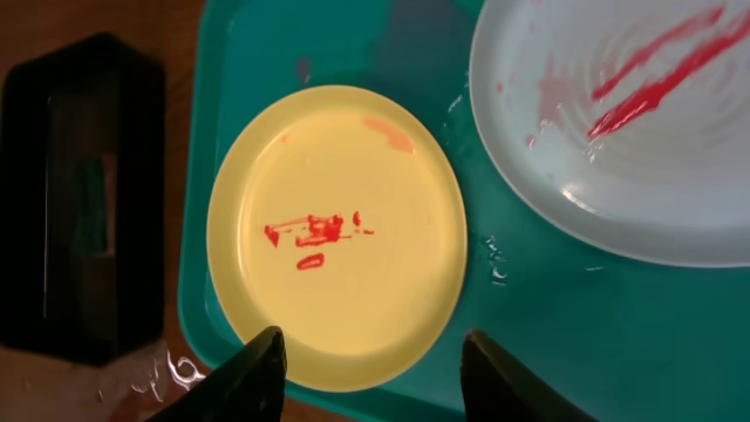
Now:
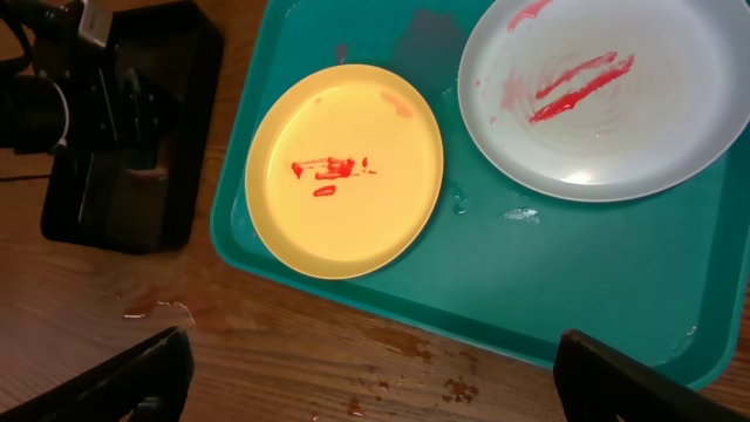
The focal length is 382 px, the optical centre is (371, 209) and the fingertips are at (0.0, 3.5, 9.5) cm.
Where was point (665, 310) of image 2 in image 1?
out of view
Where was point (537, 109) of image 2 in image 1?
[597, 116]
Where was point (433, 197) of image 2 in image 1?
[460, 263]
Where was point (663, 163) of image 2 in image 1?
out of view
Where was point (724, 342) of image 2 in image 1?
out of view
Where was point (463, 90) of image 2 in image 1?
[479, 100]
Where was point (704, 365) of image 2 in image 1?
out of view
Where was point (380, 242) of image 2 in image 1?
[392, 327]
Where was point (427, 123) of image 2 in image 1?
[432, 156]
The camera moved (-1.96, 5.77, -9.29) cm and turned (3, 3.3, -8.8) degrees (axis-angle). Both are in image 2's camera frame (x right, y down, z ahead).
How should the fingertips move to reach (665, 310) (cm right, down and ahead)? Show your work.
In image 1: out of view, so can't triangulate
Depth by eye: about 24.7 cm
Right of the camera: about 19.2 cm
Down from the camera: about 6.6 cm
Offset = (right, down, depth) - fingertips = (19.2, 6.6, 24.7) - (0.0, 3.5, 9.5) = (19.2, 3.1, 15.2) cm
Between the fingers? no
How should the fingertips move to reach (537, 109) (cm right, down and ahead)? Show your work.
In image 1: (597, 116)
Lens distortion: small
Without the rotation = (597, 116) rotated by (-3, -3.3, 8.8) degrees = (576, 172)
Shift in y = 172 - 109 = 63 px
Pixels from centre = 172 - 209 = -37 px
Depth = (focal length * move down - pixels from centre * move ahead) / shift = (382 * 5.77 - (-37) * (-9.29)) / 63 = (2204.14 - 343.73) / 63 = 1860.41 / 63 = 29.5 cm
Right of the camera = (x - centre x) * depth / focal length = (537 - 371) * 29.5 / 382 = 12.8 cm
Down from the camera = (y - centre y) * depth / focal length = (109 - 209) * 29.5 / 382 = -7.7 cm
Offset = (right, down, depth) - fingertips = (12.8, -7.7, 29.5) - (0.0, 3.5, 9.5) = (12.8, -11.2, 20.0) cm
Between the fingers? no
